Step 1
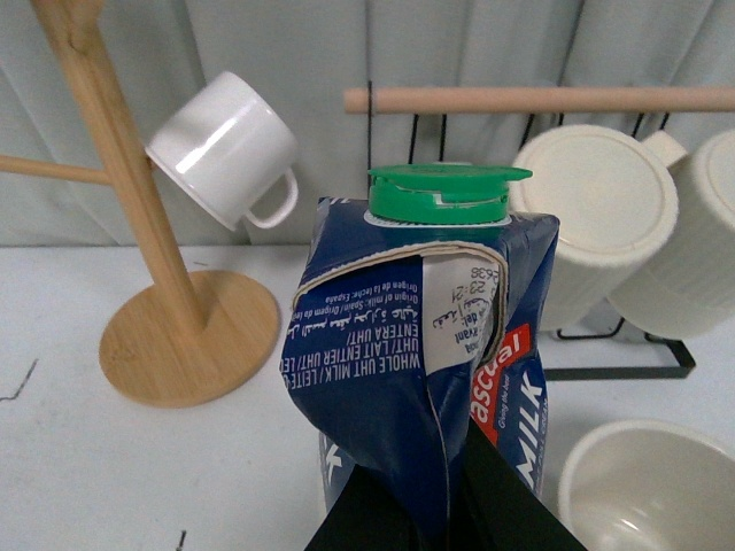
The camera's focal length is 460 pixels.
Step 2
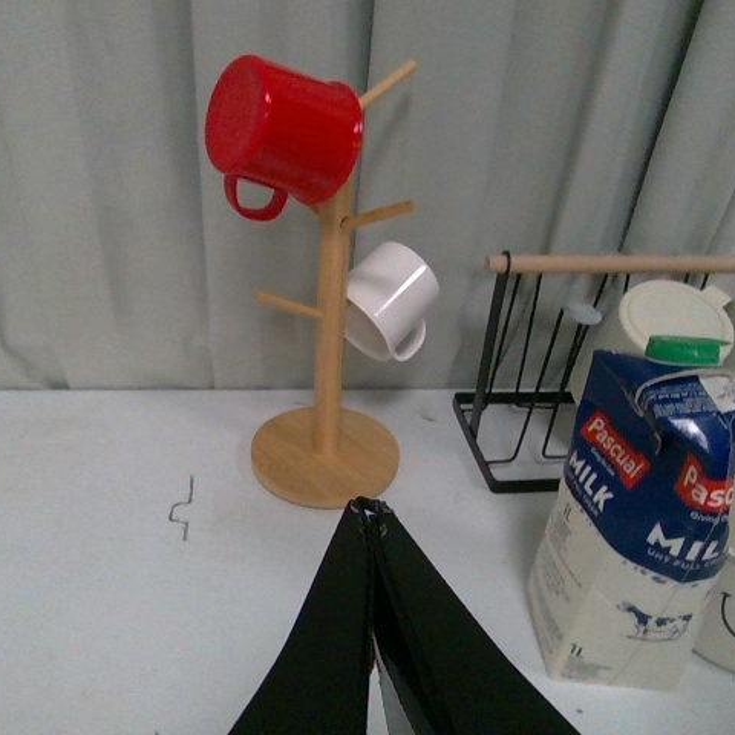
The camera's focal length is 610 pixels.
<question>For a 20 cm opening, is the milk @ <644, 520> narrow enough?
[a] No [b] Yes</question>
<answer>b</answer>
